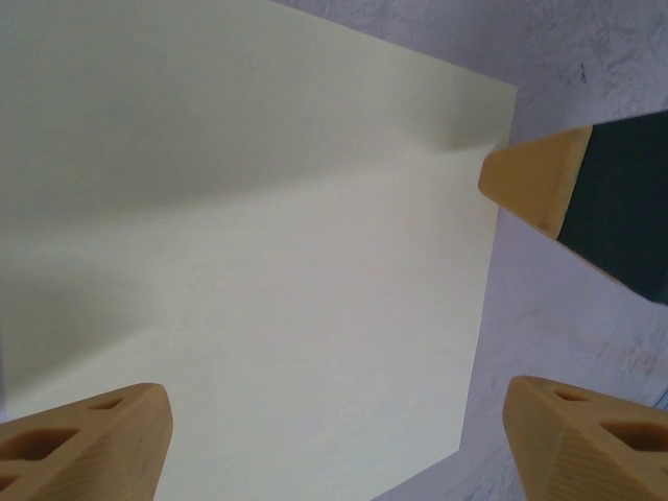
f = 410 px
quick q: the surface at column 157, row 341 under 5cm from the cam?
No.
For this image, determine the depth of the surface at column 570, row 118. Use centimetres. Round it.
23cm.
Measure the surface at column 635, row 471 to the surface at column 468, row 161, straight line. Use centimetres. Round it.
14cm.
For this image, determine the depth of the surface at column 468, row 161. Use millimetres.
180mm.
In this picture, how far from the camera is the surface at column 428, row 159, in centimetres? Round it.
17cm.
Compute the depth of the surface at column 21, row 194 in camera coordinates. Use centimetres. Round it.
9cm.
